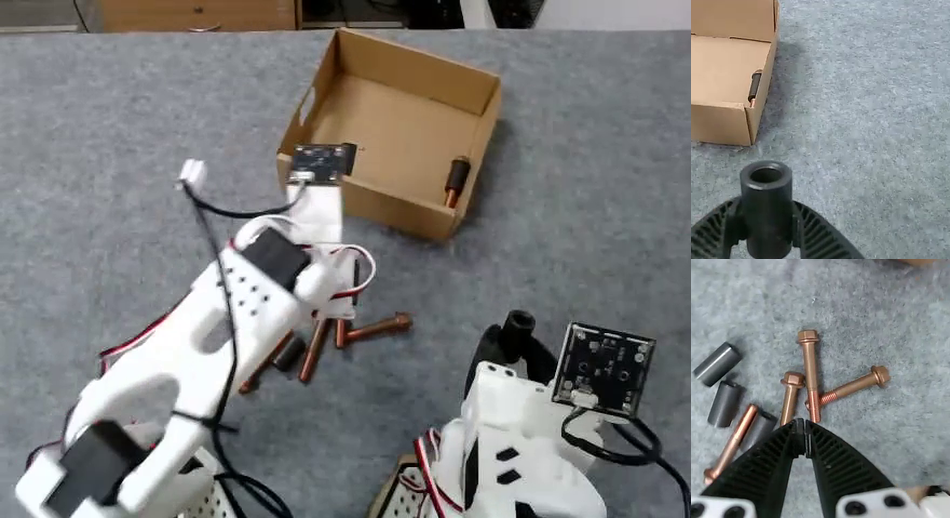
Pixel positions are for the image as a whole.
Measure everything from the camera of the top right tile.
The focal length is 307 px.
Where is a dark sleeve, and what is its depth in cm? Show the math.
Pixel: (766, 201)
Opposite edges: (742, 212), (792, 210)
Apparent size = sqrt((792 - 742)**2 + (212 - 210)**2) = 50 px
Real size ~ 2.0 cm
Depth = focal length * real size / apparent size = 307 * 2.0 / 50 = 12.3 cm
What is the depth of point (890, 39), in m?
0.424
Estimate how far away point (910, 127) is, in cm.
35.9
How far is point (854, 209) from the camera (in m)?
0.313
